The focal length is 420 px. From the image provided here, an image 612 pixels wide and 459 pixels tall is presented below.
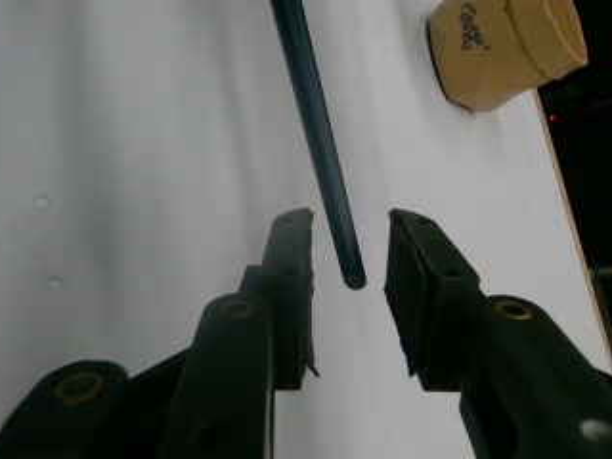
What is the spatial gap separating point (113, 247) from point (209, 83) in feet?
0.24

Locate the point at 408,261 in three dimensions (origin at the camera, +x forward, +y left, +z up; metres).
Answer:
(0.088, -0.022, -0.007)

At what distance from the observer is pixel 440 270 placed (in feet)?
0.25

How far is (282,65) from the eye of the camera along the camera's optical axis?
0.19 m

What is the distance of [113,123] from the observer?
132 mm

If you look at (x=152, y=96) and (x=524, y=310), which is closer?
(x=524, y=310)

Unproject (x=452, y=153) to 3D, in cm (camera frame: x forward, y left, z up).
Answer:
(27.5, -9.8, 5.0)

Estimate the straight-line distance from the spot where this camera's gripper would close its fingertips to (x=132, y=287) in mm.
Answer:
64

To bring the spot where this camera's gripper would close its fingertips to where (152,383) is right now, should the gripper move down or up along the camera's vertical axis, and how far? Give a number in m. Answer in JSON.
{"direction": "down", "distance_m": 0.017}

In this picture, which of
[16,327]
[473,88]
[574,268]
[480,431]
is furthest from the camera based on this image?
[574,268]

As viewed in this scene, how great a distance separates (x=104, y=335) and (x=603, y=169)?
1764 millimetres

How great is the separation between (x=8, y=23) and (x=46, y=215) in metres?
0.06

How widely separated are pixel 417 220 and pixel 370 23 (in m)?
0.20

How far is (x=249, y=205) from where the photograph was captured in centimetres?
15.8

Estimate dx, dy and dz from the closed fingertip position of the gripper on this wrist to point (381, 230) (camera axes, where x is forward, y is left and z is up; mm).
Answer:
(94, -26, 6)

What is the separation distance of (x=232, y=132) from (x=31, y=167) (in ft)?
0.23

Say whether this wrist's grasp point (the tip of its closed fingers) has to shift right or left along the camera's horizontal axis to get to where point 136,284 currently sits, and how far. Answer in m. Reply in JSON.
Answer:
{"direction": "left", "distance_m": 0.061}

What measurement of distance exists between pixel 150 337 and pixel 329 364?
7.2cm

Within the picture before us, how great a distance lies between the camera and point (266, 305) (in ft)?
0.23

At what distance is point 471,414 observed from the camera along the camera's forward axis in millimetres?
70

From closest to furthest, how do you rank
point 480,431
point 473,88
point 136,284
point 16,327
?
point 480,431, point 16,327, point 136,284, point 473,88

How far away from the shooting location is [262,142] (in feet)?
0.56

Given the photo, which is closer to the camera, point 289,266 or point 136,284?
point 289,266

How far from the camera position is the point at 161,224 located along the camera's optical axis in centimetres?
13.4

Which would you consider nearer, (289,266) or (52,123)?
(289,266)

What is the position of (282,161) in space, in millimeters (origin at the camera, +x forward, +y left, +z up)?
(174, 10, 28)

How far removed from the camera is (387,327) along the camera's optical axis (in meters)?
0.19
